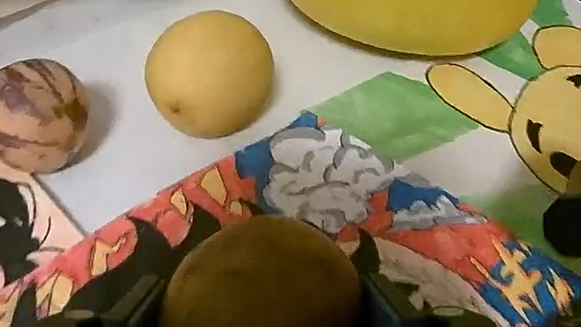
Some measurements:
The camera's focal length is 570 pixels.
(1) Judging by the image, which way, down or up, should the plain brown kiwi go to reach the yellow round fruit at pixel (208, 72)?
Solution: up
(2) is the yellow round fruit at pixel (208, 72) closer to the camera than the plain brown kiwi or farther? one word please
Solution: farther
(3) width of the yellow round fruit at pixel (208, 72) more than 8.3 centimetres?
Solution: no
